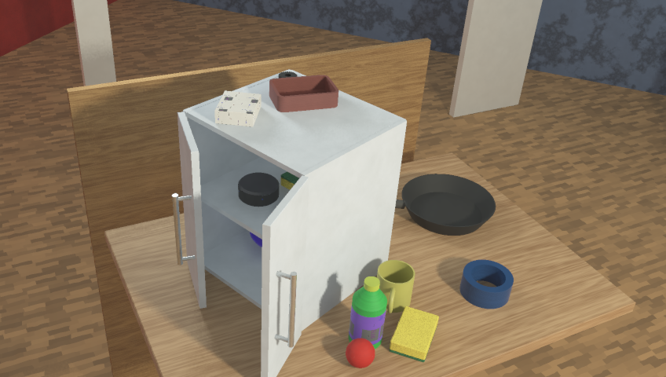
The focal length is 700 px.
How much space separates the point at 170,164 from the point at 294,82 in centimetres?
56.7

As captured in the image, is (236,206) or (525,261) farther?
(525,261)

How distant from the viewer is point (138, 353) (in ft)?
7.126

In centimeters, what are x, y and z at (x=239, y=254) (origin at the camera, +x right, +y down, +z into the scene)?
(-21.5, 15.0, 159.4)

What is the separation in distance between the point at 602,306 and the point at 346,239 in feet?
1.980

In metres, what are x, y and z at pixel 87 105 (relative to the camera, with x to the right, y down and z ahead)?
(-0.590, -0.199, 1.677)

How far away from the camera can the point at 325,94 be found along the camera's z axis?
4.590 feet

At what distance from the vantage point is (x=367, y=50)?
6.483 ft

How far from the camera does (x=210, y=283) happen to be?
4.985ft

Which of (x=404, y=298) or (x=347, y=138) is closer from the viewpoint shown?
(x=347, y=138)

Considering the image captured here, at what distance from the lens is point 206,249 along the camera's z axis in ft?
5.212

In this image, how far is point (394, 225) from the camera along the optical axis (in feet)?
5.724

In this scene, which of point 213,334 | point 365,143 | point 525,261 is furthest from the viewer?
point 525,261

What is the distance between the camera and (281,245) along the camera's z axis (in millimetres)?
1147

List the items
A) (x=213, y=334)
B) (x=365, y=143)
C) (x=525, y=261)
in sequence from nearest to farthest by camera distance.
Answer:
(x=365, y=143), (x=213, y=334), (x=525, y=261)

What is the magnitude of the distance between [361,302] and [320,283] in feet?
0.350

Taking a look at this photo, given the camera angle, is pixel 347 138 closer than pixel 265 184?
Yes

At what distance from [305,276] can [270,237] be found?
0.272 m

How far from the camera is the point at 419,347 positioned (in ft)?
4.464

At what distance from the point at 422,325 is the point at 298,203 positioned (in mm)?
418

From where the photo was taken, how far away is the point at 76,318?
2611mm

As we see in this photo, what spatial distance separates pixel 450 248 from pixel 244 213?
0.541 meters

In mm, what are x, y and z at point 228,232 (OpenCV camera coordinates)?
(-244, 103, 1623)
